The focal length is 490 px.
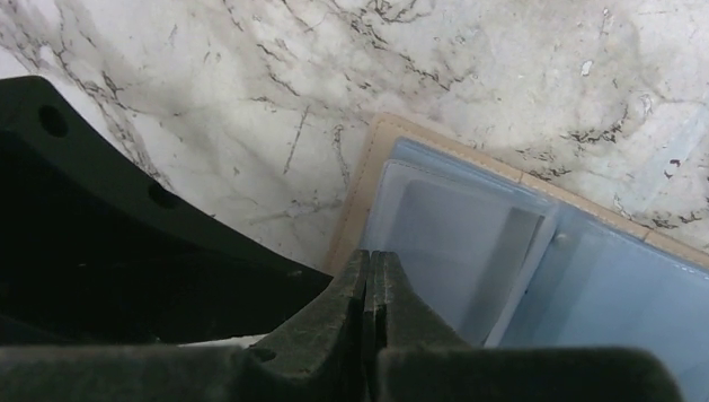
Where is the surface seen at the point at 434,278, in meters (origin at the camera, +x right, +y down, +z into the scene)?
(0.029, 0.028, 0.174)

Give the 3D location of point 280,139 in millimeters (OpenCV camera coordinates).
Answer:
(-31, -26, 213)

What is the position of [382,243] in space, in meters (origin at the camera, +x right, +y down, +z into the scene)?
(0.011, 0.016, 0.180)

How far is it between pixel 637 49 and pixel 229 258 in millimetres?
136

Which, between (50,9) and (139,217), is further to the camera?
(50,9)

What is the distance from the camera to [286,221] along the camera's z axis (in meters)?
0.219

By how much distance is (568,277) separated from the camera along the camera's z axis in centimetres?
15.6

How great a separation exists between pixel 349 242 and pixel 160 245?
0.285 ft

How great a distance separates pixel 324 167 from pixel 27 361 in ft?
0.563

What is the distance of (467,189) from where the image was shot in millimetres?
165

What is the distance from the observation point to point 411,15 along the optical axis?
175 mm

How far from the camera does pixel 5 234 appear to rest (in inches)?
4.66

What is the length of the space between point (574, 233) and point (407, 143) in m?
0.067

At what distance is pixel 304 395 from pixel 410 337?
0.040 meters

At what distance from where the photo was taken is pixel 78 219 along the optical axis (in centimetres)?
12.3

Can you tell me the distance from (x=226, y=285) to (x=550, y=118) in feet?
0.378

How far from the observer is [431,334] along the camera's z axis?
0.270 feet

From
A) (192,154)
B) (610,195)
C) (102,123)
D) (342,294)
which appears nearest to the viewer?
(342,294)

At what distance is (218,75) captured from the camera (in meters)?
0.225

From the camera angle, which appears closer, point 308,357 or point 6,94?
point 308,357

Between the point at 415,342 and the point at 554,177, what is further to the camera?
the point at 554,177

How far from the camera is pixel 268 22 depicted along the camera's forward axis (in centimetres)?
20.6

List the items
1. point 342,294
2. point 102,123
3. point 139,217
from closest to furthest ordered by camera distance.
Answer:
point 342,294 < point 139,217 < point 102,123
